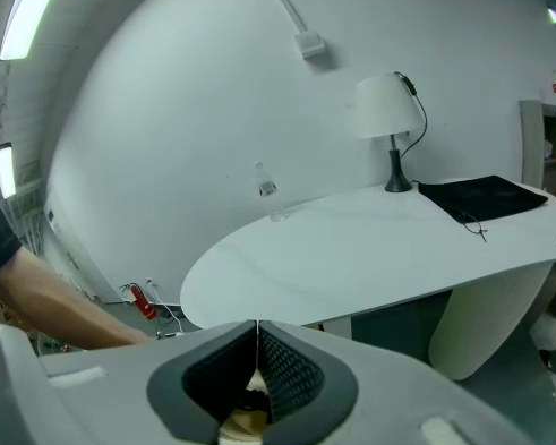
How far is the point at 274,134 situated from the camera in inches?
25.73

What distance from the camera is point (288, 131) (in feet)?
2.105

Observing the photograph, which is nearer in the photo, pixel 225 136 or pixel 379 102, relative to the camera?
pixel 379 102

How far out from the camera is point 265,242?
526 mm

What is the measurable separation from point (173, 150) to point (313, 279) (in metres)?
0.869

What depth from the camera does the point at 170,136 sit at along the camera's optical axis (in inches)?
28.34

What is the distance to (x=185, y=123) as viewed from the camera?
68.5 cm

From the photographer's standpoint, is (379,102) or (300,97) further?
(300,97)

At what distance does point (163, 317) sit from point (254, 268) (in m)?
1.774

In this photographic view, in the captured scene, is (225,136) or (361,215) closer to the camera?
(361,215)

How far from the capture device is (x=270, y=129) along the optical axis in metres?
0.649

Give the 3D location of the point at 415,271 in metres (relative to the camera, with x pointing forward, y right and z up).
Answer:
(0.244, 0.231, -0.076)

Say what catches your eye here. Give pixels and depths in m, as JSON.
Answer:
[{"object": "lamp", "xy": [390, 110], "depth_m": 0.394}]

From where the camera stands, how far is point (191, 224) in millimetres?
920

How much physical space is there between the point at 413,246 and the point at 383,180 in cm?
44.0

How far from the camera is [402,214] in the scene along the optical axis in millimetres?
409

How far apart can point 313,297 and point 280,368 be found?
8.41 inches

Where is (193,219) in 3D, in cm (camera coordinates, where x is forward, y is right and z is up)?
(90.0, -47.6, 2.5)
